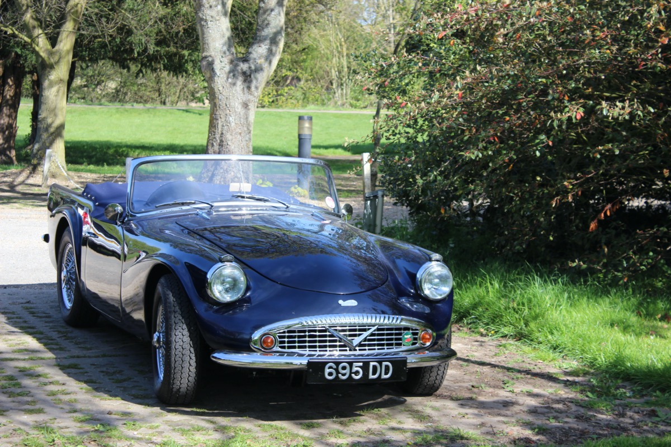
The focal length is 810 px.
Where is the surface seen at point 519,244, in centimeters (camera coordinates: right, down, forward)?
(168, 19, 737)

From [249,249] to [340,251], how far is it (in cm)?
54

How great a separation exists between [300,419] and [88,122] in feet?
156

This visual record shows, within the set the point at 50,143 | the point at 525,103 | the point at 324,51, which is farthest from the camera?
the point at 324,51

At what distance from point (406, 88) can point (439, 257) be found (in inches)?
179

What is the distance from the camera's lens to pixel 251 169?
5855 millimetres

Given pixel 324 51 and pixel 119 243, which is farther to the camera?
pixel 324 51

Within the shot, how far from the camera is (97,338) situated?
5961 mm

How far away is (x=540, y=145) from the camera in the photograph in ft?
20.8

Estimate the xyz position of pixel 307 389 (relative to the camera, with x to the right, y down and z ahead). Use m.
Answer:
(-0.17, 1.00, 4.87)

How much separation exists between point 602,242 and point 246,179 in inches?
130

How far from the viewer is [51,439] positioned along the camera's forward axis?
12.4 feet

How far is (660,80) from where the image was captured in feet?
21.8

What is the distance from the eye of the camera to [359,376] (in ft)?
13.3

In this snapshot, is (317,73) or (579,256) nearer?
(579,256)

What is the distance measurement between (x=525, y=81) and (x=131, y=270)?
3695mm

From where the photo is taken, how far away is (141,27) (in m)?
21.1

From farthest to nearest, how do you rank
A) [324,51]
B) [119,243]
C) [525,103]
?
1. [324,51]
2. [525,103]
3. [119,243]

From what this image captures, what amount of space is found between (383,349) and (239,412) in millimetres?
858

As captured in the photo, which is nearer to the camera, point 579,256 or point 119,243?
point 119,243

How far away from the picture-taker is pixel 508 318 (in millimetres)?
6539

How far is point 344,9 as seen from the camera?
88.1 feet

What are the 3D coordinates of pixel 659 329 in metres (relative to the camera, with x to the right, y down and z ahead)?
(2.52, 0.83, 6.28)
